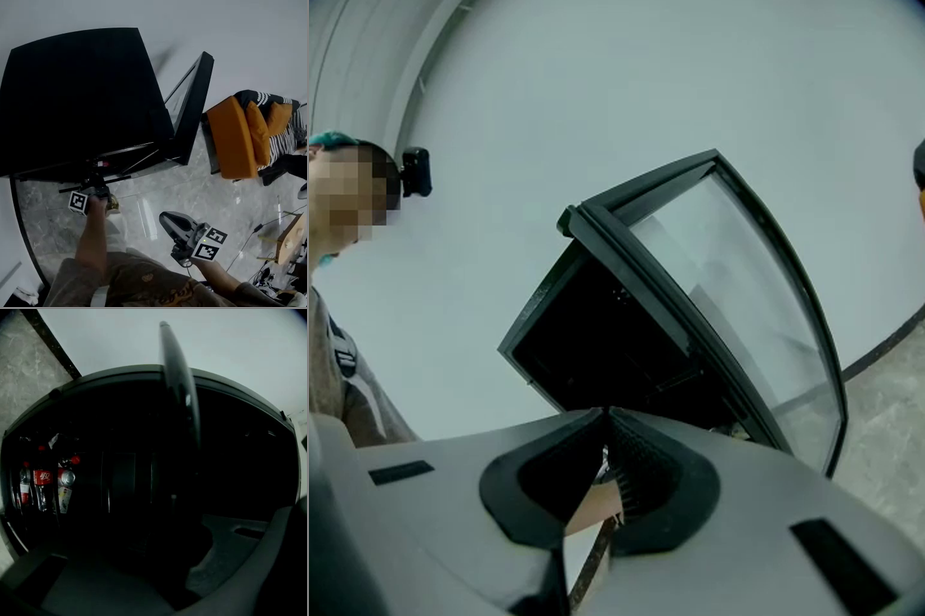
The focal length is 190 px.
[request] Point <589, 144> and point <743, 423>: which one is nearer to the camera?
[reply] point <743, 423>
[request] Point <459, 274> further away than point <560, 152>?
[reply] yes
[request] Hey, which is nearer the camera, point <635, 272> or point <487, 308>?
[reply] point <635, 272>
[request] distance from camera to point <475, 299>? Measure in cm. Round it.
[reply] 92
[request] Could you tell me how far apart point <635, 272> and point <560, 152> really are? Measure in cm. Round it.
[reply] 67
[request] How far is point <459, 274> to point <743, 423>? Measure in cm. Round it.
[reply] 129
